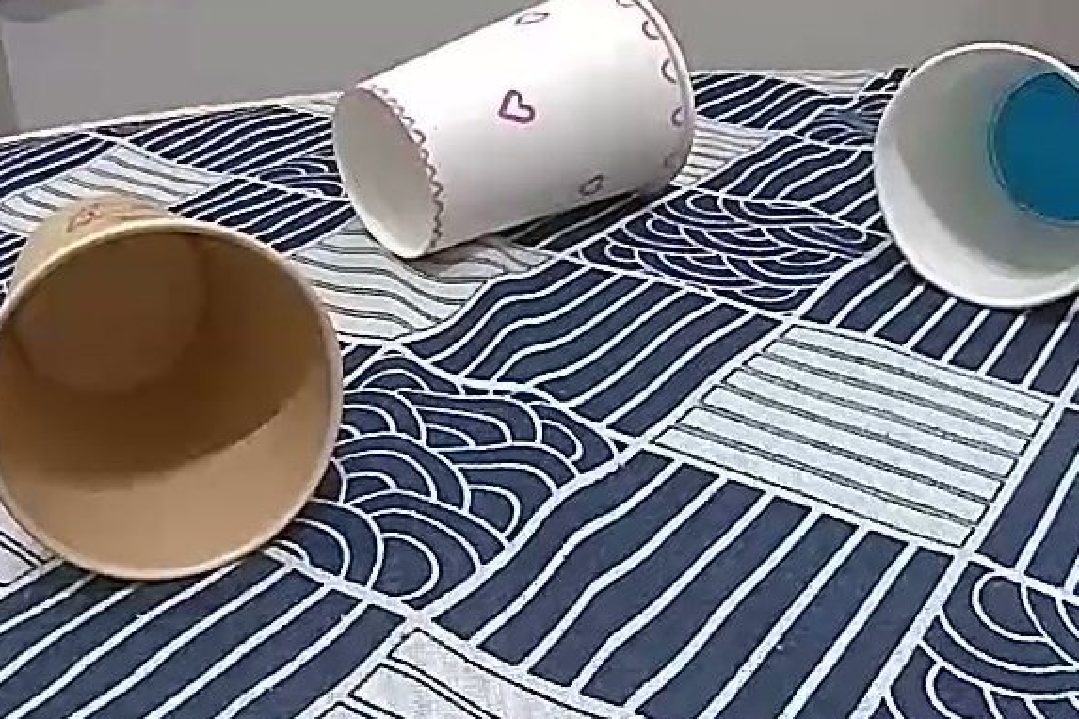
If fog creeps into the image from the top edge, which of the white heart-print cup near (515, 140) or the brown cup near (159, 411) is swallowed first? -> the white heart-print cup
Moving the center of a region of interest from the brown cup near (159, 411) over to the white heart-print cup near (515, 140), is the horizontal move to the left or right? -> right
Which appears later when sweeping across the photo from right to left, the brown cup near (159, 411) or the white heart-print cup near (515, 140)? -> the brown cup
